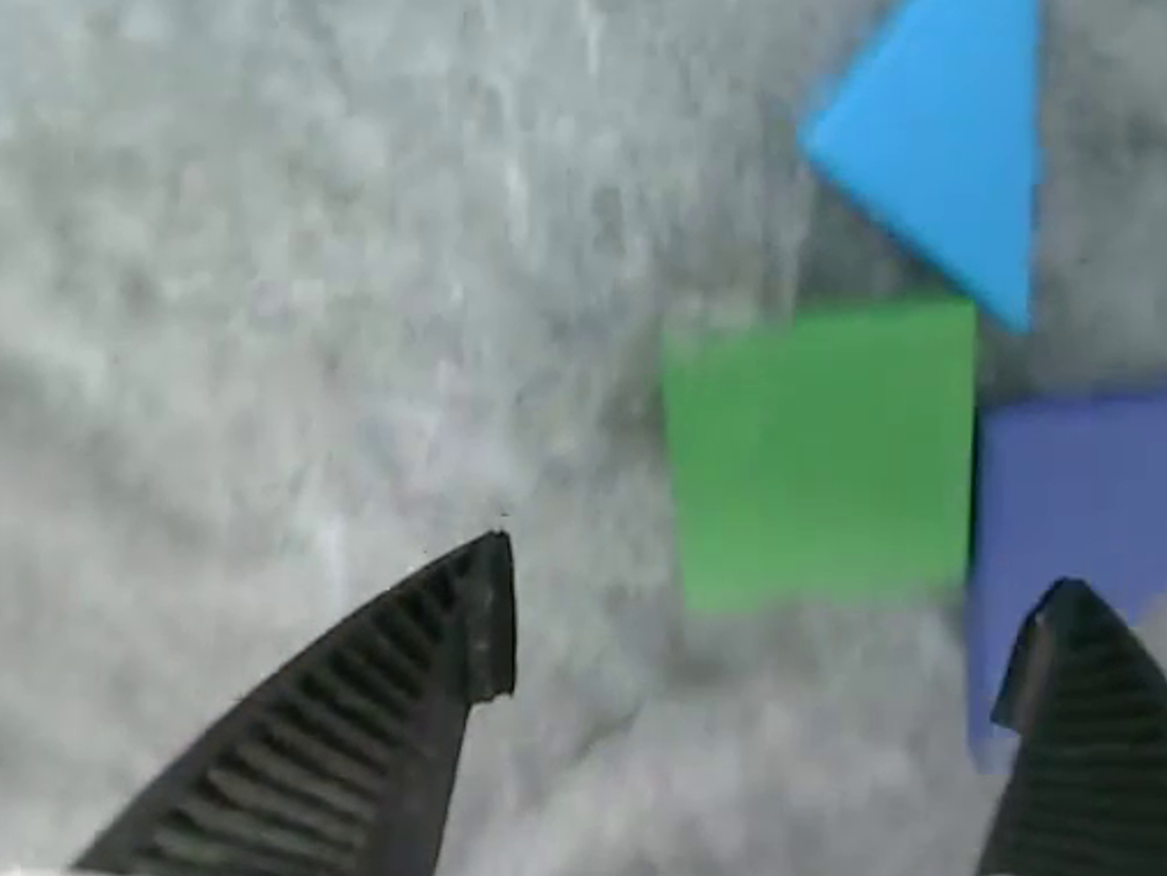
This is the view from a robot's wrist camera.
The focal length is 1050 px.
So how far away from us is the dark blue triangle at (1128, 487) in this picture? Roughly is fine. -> around 13 cm
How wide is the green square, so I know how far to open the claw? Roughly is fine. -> around 4 cm
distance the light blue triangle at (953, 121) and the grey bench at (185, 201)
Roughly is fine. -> around 9 cm
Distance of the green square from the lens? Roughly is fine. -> around 13 cm
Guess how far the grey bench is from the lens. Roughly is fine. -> around 13 cm
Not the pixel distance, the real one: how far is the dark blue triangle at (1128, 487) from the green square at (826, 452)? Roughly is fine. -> around 4 cm
